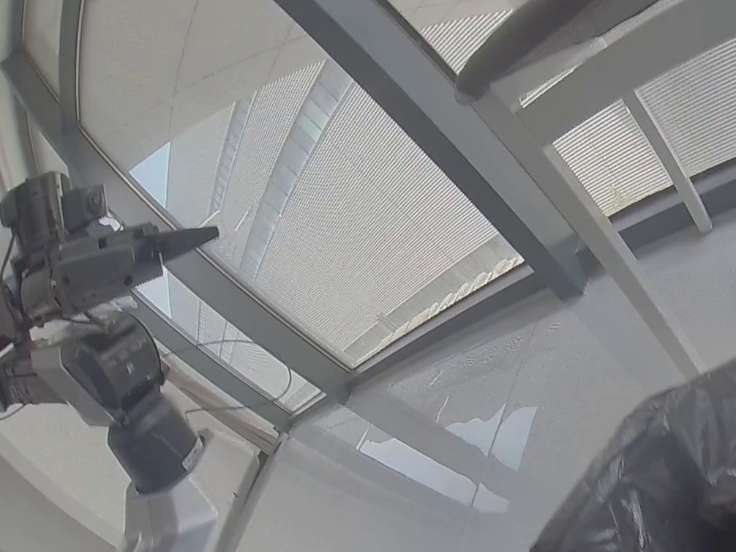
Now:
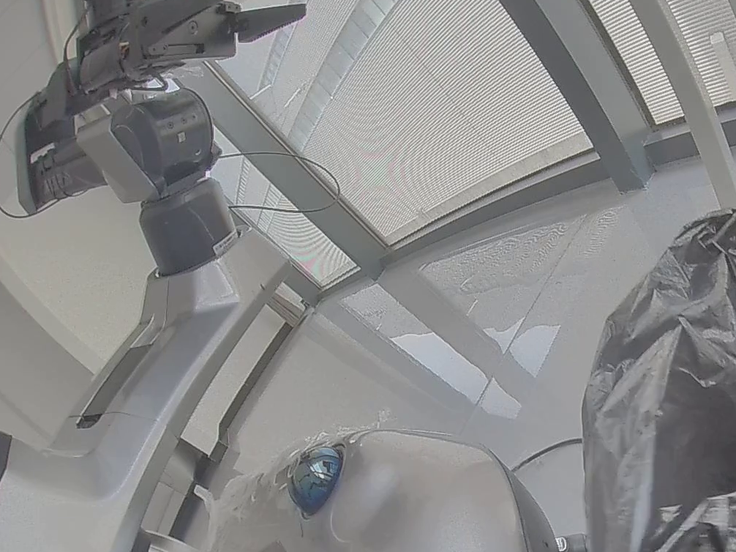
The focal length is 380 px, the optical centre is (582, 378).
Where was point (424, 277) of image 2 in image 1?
[392, 395]
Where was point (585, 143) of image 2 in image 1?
[520, 258]
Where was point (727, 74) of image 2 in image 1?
[639, 173]
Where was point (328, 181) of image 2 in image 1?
[284, 313]
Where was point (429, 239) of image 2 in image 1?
[390, 360]
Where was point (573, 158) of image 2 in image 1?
[512, 271]
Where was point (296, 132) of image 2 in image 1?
[247, 269]
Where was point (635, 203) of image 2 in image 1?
[577, 308]
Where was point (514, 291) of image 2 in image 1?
[477, 415]
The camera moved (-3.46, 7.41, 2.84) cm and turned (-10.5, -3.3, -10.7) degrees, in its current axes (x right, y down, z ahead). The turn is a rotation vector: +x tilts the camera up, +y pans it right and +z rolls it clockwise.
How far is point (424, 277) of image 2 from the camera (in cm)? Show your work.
In image 1: (392, 395)
Lens distortion: too large to triangulate
Estimated depth ~ 116.7 cm
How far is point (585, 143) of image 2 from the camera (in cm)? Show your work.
In image 1: (520, 258)
Lens distortion: too large to triangulate
Estimated depth ~ 85.4 cm
